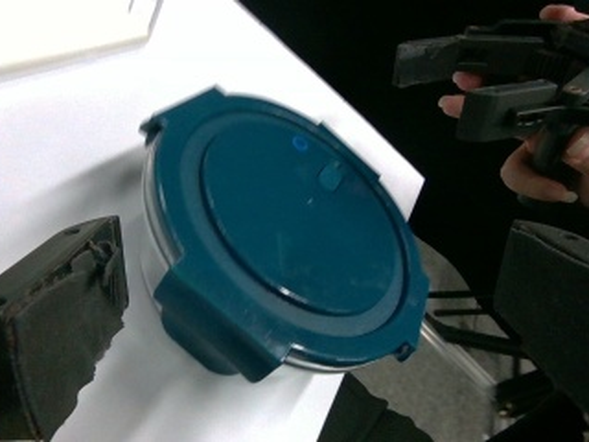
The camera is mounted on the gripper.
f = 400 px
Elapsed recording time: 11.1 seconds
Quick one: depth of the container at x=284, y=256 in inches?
6.3 in.

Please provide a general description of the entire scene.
A round container with a teal clip-on lid rests near the edge of a white table, between the dark jaws of a gripper. At the upper right, a person's hand is visible holding a black device with jaw-like parts. The background is largely dark, with a grey floor visible at the lower right.

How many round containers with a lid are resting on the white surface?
One container

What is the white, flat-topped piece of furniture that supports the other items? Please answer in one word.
Table

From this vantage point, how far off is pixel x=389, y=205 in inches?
9.0 in.

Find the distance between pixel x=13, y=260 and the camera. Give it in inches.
6.5 in.

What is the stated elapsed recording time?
11.1 seconds

